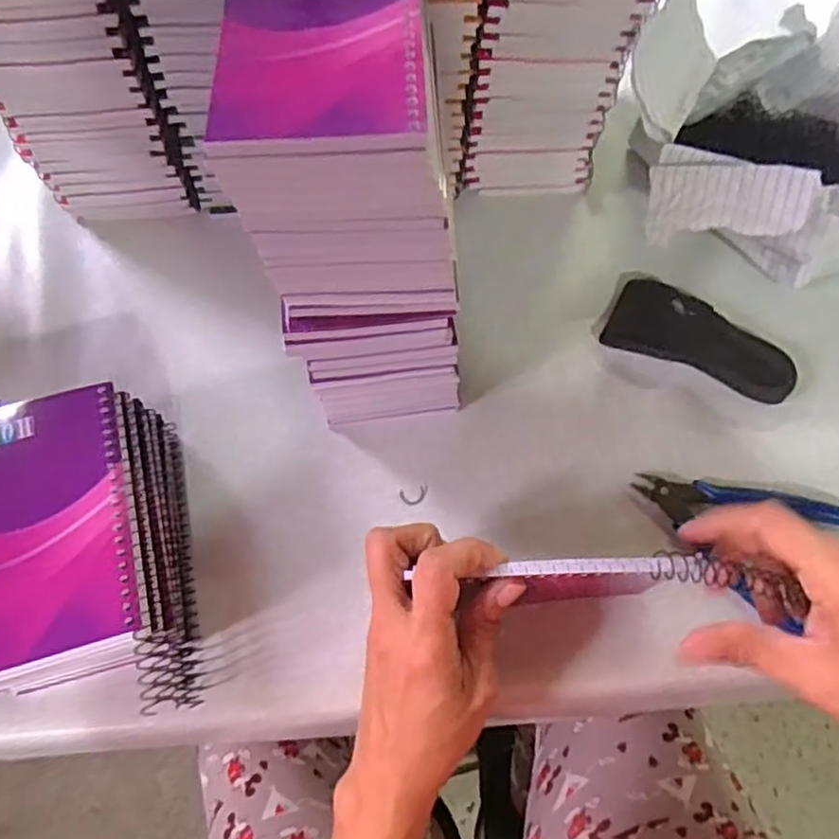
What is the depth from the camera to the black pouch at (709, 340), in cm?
44.6
